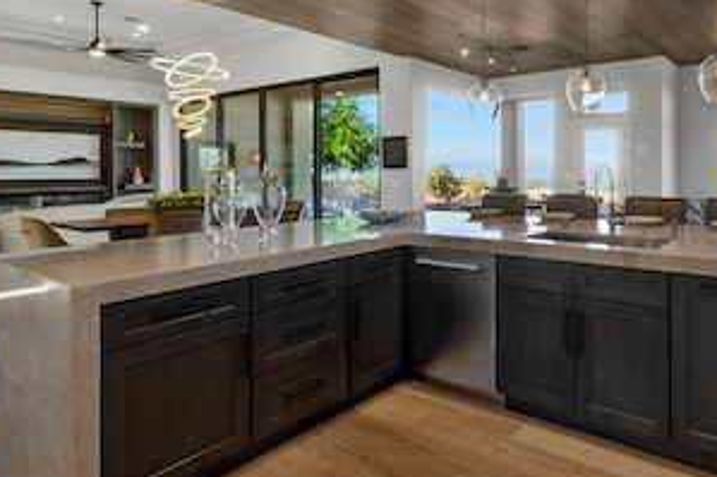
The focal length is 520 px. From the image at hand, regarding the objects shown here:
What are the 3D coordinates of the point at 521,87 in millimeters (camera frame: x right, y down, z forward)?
(2716, -2485, 7933)

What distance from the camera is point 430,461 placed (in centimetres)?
240

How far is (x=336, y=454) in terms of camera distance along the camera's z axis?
8.48ft

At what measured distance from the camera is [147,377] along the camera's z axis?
7.32 ft

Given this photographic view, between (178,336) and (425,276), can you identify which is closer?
(178,336)

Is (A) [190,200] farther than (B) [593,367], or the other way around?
(A) [190,200]

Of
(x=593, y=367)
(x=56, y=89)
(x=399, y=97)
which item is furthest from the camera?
(x=56, y=89)

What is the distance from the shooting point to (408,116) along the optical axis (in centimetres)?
723

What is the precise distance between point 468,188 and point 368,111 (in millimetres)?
1996

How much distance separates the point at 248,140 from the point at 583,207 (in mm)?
7493

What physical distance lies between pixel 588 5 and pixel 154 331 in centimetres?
439

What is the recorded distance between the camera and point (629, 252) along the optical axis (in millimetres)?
2073

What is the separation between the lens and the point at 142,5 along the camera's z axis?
752 cm

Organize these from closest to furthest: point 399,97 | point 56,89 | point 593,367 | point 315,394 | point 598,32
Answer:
point 593,367 → point 315,394 → point 598,32 → point 399,97 → point 56,89

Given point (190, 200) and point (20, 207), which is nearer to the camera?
point (190, 200)

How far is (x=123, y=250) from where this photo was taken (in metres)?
2.82

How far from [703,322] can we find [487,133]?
701cm

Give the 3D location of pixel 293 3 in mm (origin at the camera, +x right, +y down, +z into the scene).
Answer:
(-506, -2215, 5013)

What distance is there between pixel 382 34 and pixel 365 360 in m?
4.29

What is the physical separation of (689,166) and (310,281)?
6.92 meters

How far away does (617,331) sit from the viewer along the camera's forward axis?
7.18 ft

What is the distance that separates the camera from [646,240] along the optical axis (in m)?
2.26

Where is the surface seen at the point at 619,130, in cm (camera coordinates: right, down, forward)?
(401, -164, 706)
